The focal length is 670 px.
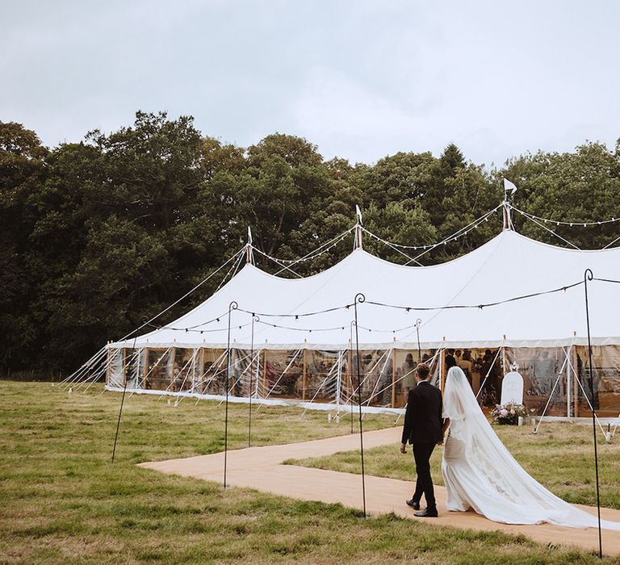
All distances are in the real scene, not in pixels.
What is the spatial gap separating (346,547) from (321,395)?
1206 centimetres

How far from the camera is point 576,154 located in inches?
1313

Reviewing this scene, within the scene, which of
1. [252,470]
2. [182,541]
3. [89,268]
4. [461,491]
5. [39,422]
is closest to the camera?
[182,541]

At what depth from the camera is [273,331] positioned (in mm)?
18750

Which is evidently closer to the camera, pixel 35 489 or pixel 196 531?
pixel 196 531

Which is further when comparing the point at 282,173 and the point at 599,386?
the point at 282,173

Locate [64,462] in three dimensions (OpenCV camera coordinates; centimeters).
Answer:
(-312, 228, 855)

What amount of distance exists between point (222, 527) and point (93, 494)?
73.8 inches

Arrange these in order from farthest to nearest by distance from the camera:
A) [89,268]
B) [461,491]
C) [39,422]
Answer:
[89,268] → [39,422] → [461,491]

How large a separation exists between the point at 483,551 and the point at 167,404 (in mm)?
13629

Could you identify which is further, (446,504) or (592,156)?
(592,156)

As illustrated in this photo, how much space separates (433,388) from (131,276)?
1002 inches

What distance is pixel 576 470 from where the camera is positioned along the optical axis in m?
8.05

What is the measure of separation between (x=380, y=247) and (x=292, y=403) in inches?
551

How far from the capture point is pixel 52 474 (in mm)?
7703

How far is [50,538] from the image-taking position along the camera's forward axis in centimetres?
519

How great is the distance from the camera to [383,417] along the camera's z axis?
14.7m

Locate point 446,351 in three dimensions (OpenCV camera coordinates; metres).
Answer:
(2.97, 1.51, 14.73)

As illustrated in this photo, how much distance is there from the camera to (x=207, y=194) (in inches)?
1282

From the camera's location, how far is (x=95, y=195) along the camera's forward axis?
31297 mm

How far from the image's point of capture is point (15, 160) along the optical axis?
32.1m

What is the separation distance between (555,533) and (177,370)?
16530mm

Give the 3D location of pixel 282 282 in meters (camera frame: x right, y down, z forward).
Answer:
(-0.90, -0.01, 21.69)
